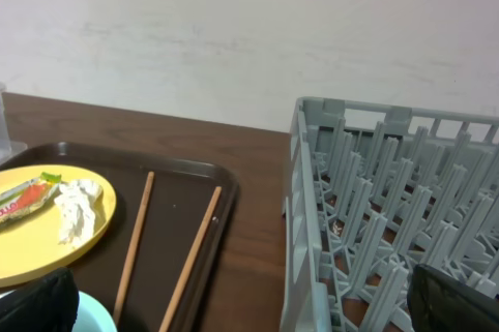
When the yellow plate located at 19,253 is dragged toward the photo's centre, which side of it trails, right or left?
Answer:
left
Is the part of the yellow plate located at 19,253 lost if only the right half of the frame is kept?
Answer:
yes
